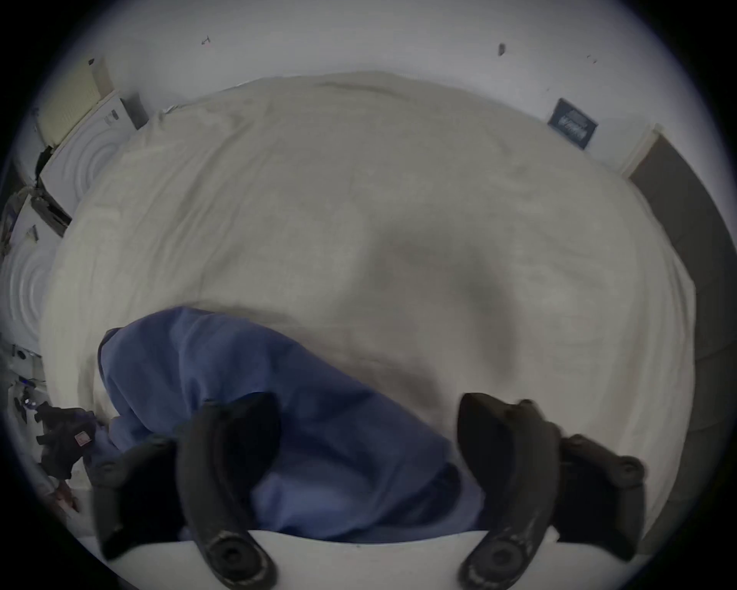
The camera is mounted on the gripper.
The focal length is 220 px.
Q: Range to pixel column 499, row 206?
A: approx. 6.8in
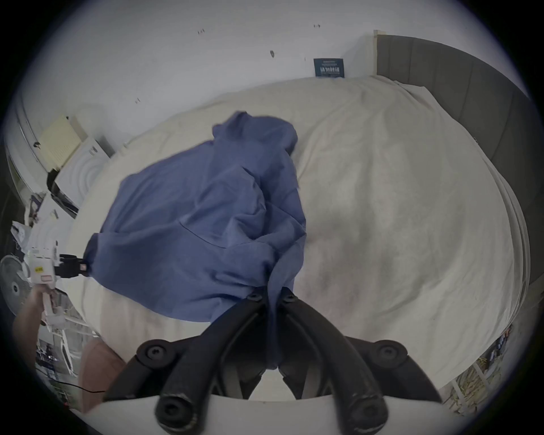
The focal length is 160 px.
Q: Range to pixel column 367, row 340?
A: approx. 4.3in
